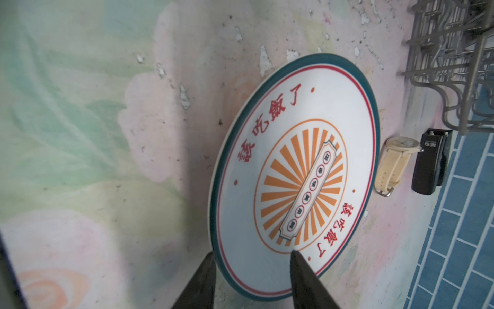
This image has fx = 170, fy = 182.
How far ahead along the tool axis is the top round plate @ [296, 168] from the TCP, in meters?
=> About 0.057m, forward only.
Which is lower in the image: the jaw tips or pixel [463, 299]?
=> In the image, pixel [463, 299] appears lower than the jaw tips.
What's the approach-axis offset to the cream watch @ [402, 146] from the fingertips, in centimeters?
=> 13.7cm ahead.
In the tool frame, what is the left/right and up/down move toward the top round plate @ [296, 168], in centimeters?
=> You'd move 3.6cm right and 2.2cm up.
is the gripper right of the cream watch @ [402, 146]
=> No
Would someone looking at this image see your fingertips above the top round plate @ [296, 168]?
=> No.
